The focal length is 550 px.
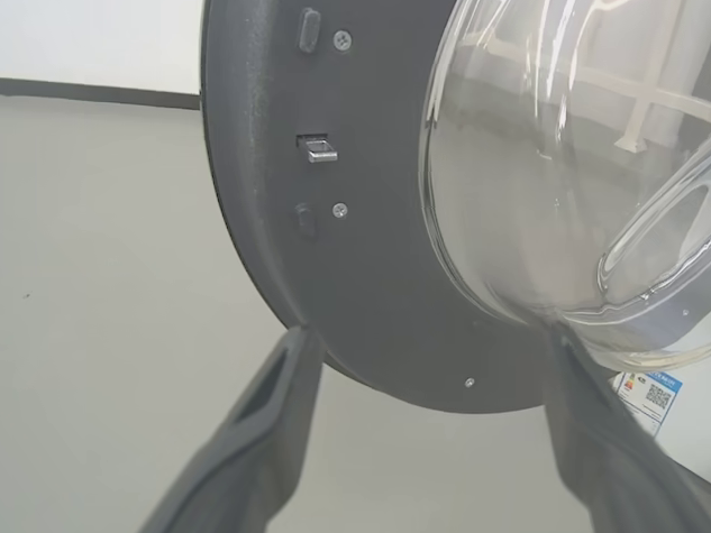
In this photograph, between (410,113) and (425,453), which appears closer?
(410,113)

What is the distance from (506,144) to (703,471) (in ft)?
1.853

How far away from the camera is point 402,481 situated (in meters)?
0.607

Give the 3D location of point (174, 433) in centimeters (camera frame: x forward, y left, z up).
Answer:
(65.9, 19.8, -18.8)

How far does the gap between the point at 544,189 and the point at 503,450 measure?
18.97 inches

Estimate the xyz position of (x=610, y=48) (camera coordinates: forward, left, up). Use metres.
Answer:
(0.206, -0.104, 0.089)

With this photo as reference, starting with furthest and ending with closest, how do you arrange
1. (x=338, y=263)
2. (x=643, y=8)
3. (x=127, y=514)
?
1. (x=127, y=514)
2. (x=338, y=263)
3. (x=643, y=8)

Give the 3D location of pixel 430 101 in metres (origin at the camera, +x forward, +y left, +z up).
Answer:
(0.230, -0.033, 0.071)

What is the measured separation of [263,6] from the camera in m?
0.196

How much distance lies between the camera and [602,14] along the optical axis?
20.1 cm

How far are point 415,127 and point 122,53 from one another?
1295 millimetres

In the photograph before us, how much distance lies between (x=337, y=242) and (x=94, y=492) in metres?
0.486

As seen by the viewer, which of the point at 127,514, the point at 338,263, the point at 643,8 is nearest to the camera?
the point at 643,8

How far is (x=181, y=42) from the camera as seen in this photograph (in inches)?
50.68

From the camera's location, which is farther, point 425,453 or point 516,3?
point 425,453

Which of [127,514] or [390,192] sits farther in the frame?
[127,514]

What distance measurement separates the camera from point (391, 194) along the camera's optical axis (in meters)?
0.248

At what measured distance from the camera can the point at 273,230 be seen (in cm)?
24.4

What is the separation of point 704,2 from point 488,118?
10.1cm

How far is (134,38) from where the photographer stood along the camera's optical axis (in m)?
1.297

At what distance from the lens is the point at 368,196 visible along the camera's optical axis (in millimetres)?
246

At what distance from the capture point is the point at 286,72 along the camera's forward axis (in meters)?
0.210

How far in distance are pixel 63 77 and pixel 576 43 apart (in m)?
1.441
